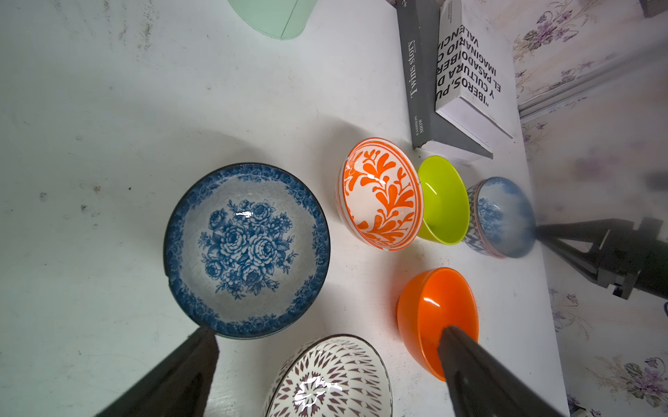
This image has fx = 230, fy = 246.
Give me the range from the camera to the spot at pixel (377, 66).
37.2 centimeters
Relative to the camera, is the spot at pixel (543, 51) farther off than the spot at pixel (424, 21)? True or false?
true
Give me the direct distance from the spot at pixel (424, 21) to the spot at pixel (403, 390).
52.2 centimeters
The spot at pixel (403, 390) — depth?
28.5 centimeters
Determine whether the spot at pixel (113, 392) is located at a distance greater than 10 centimeters from the camera. True or false?
true
Compare the depth of the spot at pixel (464, 117) and the spot at pixel (77, 259); which is closer to the camera?
the spot at pixel (77, 259)
